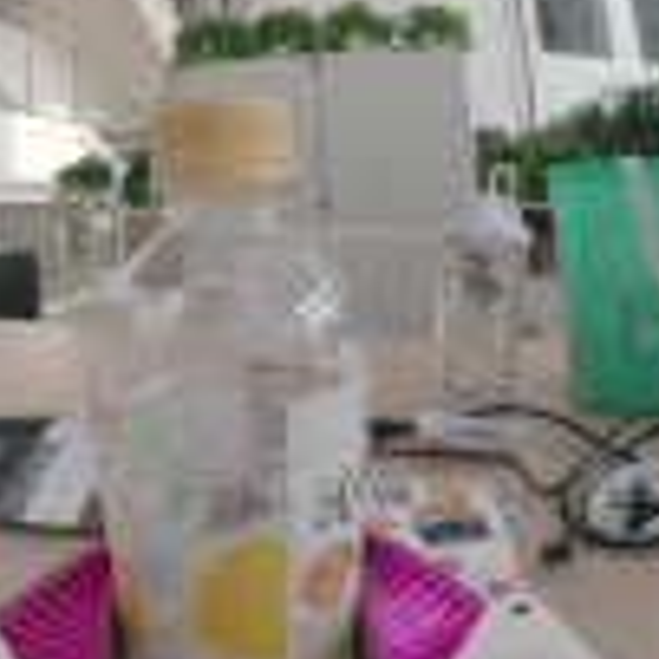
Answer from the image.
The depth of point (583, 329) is 54 centimetres.
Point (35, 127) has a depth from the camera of 455 centimetres.
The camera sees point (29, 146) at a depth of 444 centimetres.
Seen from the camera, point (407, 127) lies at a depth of 277 centimetres.
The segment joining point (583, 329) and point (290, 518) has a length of 52 centimetres.
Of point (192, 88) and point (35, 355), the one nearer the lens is point (35, 355).
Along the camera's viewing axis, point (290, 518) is 10 centimetres out.
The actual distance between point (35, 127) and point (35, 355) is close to 481 centimetres.
